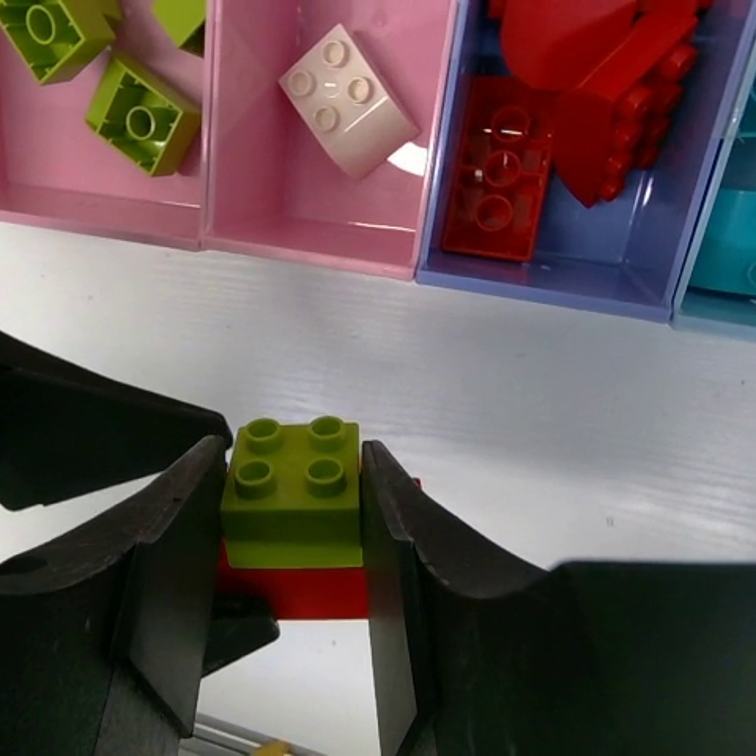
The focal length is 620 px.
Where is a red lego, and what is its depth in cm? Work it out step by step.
Pixel: (611, 118)
Edge pixels: (560, 175), (692, 45)
Apparent size = √((692 - 560)² + (175 - 45)²) = 185 px
Physical size ≈ 5.5 cm
Distance from the camera = focal length · physical size / apparent size = 620 · 5.5 / 185 = 18.4 cm
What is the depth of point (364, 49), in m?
0.242
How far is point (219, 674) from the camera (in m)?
0.378
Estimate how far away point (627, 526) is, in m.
0.273
